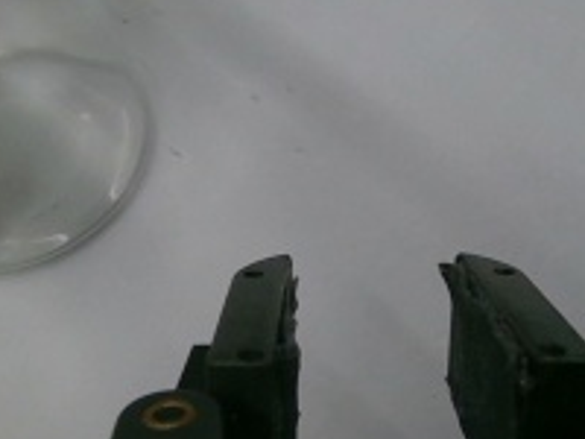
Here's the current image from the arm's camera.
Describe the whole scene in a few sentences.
Two dark gripper fingers reach in from the bottom of the view, held apart over a plain, pale grey-white surface. At the upper left, a clear, rounded object that looks like glass or plastic is partly cut off by the edge of the photo. A few small dark specks and soft shadows mark the otherwise empty surface.

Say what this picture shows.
It shows an open black gripper above a pale surface, with part of a clear, rounded object at the left edge.

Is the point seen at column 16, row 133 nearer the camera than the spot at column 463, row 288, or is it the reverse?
The spot at column 463, row 288.

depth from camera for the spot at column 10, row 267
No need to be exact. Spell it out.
Seven inches.

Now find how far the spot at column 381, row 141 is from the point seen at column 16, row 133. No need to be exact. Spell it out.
Four inches.

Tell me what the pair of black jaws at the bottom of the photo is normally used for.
They are normally used for gripping and holding objects.

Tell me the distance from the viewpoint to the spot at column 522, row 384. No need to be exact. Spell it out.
Three inches.

